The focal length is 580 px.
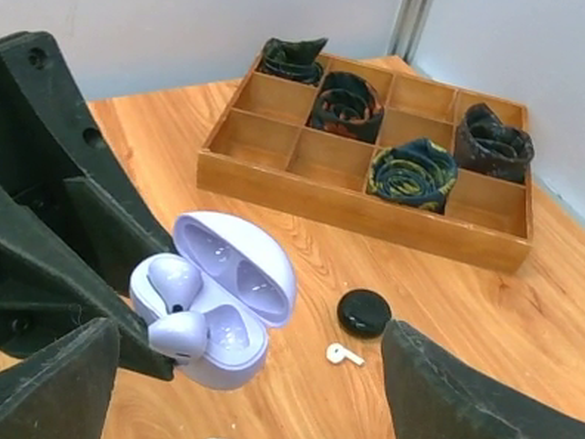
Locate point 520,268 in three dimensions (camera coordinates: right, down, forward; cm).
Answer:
(24.0, 5.2, 60.9)

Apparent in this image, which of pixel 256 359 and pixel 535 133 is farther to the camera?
pixel 535 133

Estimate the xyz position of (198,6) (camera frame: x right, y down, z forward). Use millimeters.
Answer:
(-117, -262, 725)

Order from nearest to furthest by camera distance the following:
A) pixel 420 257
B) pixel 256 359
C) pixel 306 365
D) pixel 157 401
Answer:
pixel 256 359 → pixel 157 401 → pixel 306 365 → pixel 420 257

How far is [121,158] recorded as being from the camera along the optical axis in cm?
63.6

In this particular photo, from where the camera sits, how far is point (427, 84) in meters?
0.760

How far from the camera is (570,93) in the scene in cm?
69.5

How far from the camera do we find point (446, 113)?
30.01 inches

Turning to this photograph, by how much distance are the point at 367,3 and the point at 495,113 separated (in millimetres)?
247

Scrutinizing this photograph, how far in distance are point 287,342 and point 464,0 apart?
56.5 cm

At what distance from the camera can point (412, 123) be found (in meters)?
0.693

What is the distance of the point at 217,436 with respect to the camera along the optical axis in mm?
426

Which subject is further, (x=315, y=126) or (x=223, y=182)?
(x=315, y=126)

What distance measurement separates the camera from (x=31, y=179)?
0.710ft

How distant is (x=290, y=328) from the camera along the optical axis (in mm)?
508

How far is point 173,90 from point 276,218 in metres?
0.251

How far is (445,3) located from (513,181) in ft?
1.100

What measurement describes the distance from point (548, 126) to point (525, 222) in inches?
7.53

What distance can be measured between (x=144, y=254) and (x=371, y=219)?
1.354ft

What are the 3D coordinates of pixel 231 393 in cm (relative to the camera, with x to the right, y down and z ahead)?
(-5.0, 14.1, 45.4)

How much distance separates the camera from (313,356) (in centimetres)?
49.2

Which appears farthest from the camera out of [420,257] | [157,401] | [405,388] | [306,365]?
[420,257]

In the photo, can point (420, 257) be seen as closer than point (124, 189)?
No
